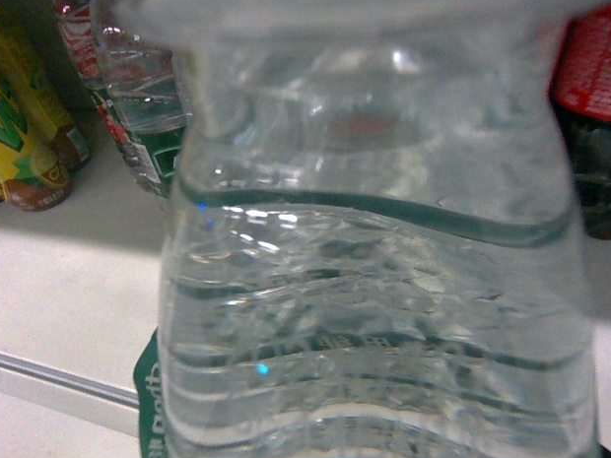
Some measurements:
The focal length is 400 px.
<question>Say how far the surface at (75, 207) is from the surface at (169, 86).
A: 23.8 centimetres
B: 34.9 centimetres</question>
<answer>A</answer>
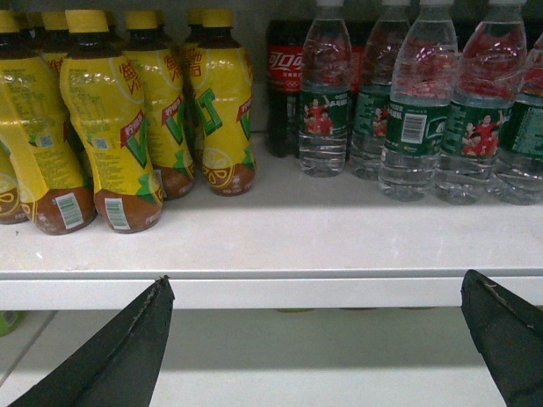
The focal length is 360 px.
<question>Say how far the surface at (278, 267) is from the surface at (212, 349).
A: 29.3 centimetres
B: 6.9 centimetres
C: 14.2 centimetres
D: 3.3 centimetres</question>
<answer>A</answer>
